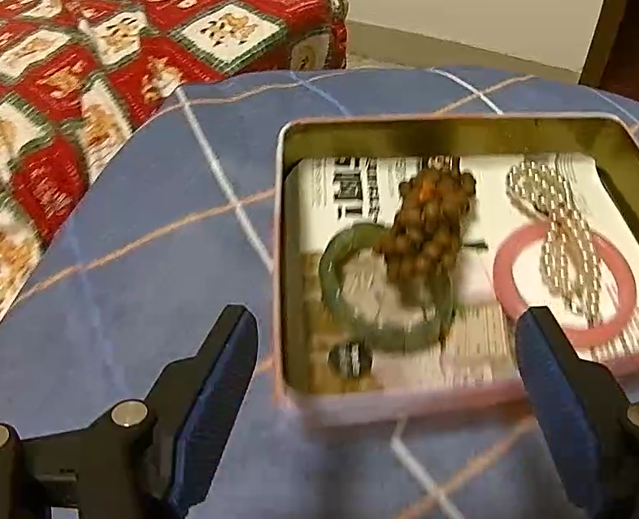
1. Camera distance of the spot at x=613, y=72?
141.4 cm.
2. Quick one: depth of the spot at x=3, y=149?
30.3 cm.
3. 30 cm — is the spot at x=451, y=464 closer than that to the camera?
Yes.
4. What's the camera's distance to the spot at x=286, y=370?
18.4 cm.
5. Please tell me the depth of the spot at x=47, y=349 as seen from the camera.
21.5 cm.
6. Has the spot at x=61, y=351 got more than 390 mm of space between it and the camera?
No.
